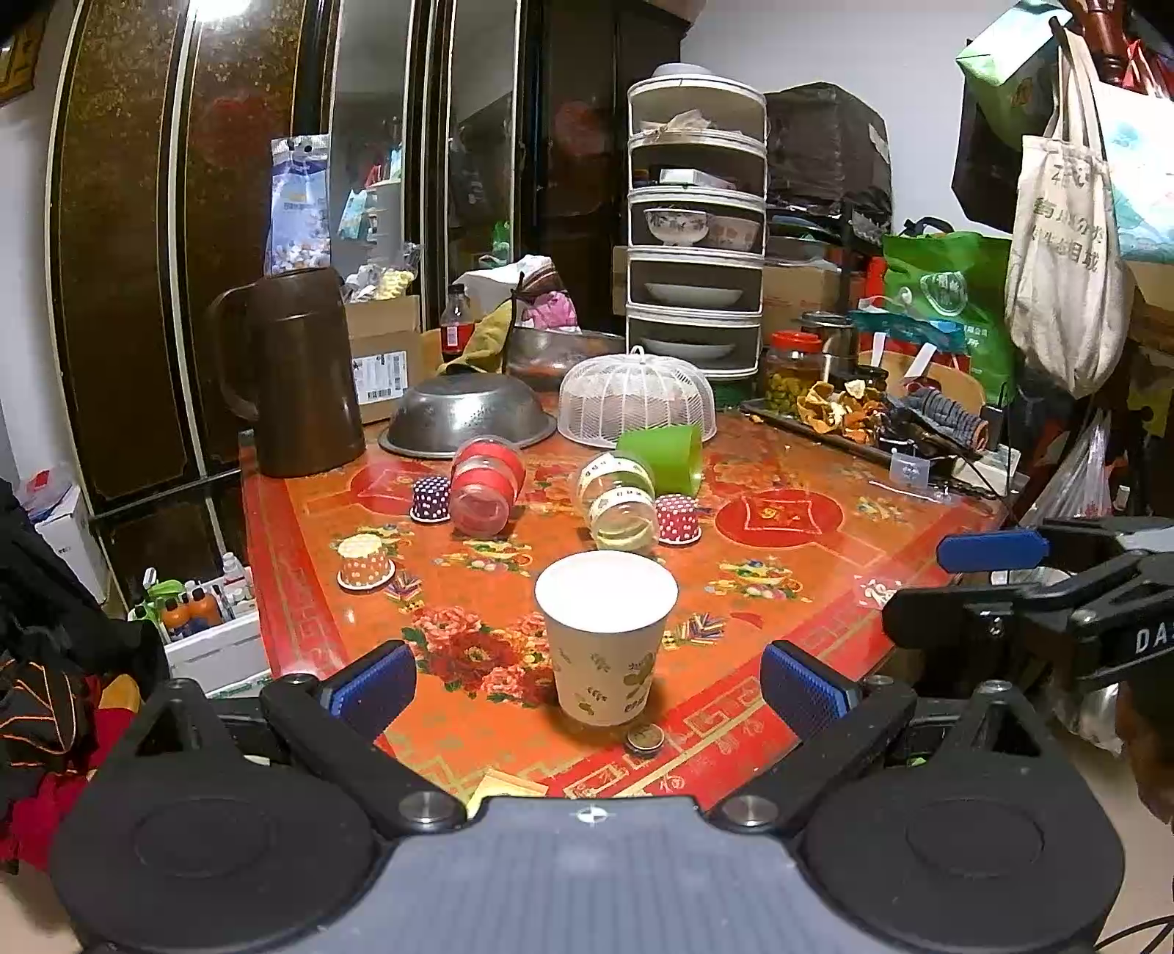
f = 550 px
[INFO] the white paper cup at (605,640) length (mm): 97
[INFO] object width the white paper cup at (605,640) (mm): 57
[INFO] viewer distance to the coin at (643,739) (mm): 278
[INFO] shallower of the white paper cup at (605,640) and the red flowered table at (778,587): white paper cup
